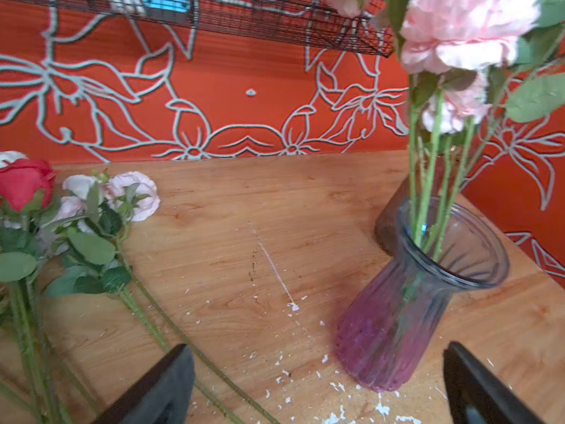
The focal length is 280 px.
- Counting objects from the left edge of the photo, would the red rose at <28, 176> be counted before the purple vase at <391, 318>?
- yes
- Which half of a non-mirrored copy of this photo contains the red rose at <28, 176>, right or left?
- left
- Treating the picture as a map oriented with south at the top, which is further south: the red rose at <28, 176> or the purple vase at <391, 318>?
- the red rose
